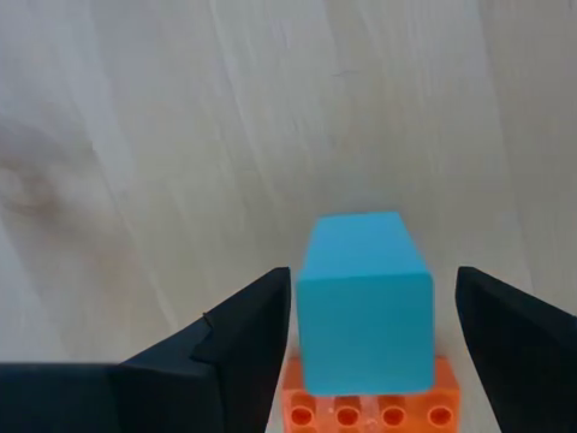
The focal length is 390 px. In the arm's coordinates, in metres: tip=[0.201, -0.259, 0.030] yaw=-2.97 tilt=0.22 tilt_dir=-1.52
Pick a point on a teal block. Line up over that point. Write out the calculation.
Teal block: at (364, 298)
Spot straight below the gripper: (368, 287)
Offset right in the picture ~ -0.003 m
Offset up in the picture ~ 0.002 m
Picture right, in the arm's axes = (cos(yaw), sin(yaw)) = (cos(-2.97), sin(-2.97)) = (-0.985, -0.171)
Picture up, in the arm's axes = (-sin(yaw), cos(yaw)) = (0.171, -0.985)
Move = offset right * picture right + offset up * picture up = -0.003 * (-0.985, -0.171) + 0.002 * (0.171, -0.985) = (0.003, -0.001) m
Target = tip + move = (0.201, -0.259) + (0.003, -0.001) = (0.204, -0.260) m
Length of the move = sqrt(0.003**2 + (-0.001)**2) = 0.003 m
Lined up before the move (within 0.02 m)? 0.003 < 0.02, so yes
